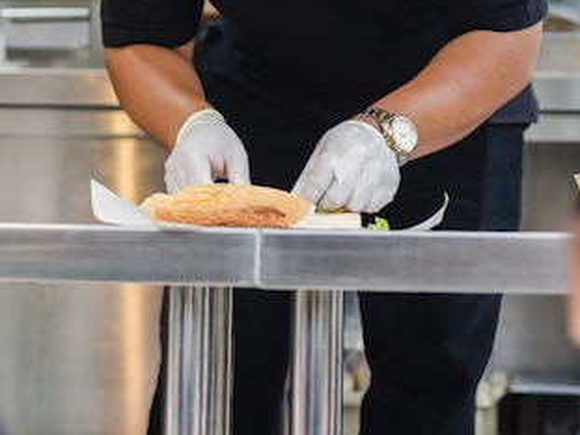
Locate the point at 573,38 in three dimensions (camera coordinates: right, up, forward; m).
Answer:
(0.61, 0.38, 3.14)

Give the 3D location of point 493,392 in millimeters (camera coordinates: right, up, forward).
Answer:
(433, -374, 3129)

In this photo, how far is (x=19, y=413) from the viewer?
3222 millimetres

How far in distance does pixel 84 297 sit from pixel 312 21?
1126mm

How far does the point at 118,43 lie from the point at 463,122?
613mm

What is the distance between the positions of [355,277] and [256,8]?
3.11 feet

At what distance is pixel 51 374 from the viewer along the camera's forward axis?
3.20 meters

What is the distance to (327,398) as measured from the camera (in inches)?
65.7

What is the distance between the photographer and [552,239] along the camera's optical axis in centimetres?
146

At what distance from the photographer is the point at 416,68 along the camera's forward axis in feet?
7.74

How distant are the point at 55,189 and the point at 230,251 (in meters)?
1.78

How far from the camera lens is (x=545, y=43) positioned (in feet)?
10.4

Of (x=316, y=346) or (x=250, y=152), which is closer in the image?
(x=316, y=346)

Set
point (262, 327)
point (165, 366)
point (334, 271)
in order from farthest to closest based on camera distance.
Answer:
point (262, 327)
point (165, 366)
point (334, 271)

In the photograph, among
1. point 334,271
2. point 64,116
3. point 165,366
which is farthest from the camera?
point 64,116

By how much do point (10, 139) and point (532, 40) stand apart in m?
1.33

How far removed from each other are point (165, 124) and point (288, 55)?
23 centimetres

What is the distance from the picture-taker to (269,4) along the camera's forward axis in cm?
230

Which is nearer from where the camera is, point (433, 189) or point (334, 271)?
point (334, 271)

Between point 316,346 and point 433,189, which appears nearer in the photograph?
point 316,346

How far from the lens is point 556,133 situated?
304 centimetres

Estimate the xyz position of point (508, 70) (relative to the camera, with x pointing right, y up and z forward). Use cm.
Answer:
(33, 22, 222)

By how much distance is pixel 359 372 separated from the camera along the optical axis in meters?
3.14
